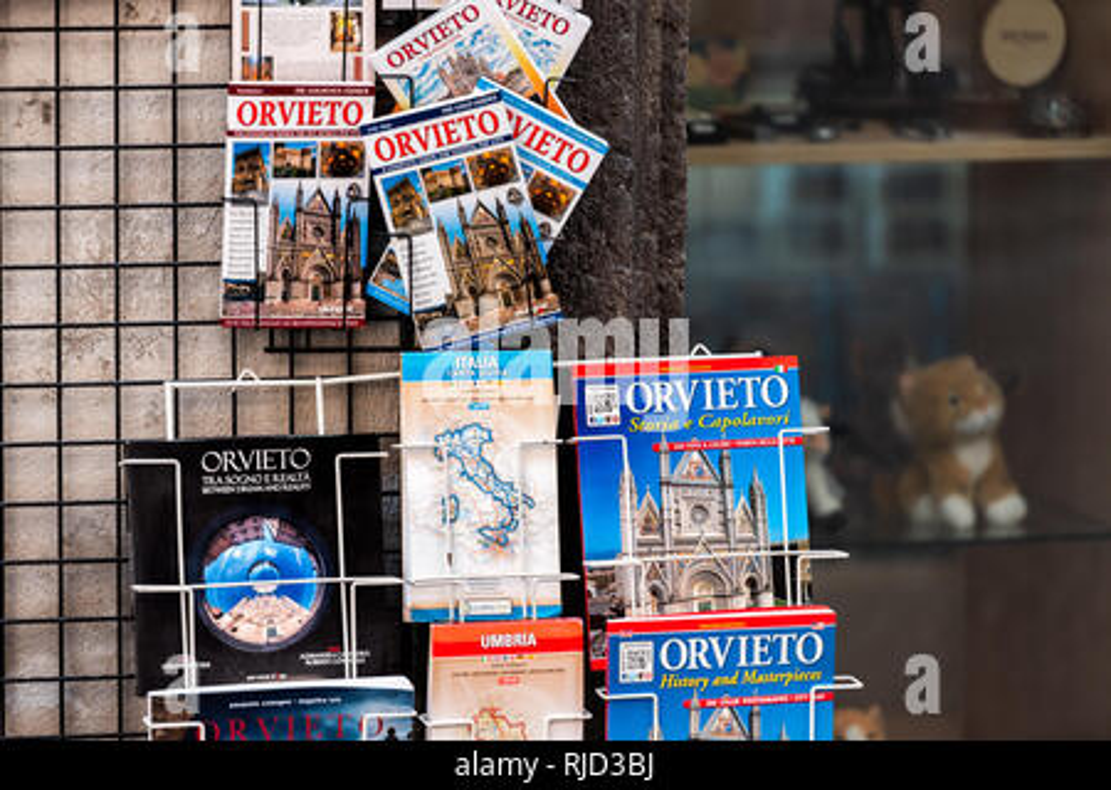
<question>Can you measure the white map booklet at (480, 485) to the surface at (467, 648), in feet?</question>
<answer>0.4 ft</answer>
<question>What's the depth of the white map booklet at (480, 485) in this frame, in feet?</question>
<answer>4.8 ft</answer>
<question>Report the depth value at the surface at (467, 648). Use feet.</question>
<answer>4.7 ft</answer>
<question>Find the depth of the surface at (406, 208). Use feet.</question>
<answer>5.0 ft</answer>
